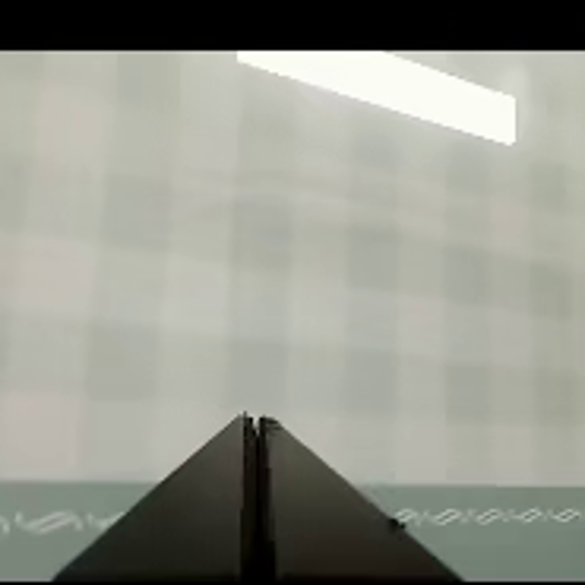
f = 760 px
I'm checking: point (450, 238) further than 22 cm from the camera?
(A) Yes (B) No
(A)
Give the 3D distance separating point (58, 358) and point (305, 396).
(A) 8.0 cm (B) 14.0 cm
(B)
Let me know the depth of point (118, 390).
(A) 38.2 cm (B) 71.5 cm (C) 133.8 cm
(A)
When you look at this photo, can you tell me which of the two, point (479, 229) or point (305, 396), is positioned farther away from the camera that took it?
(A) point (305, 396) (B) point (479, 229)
(B)
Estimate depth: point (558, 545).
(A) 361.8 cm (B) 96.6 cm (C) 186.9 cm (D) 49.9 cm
(D)
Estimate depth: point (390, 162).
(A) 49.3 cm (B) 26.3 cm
(A)
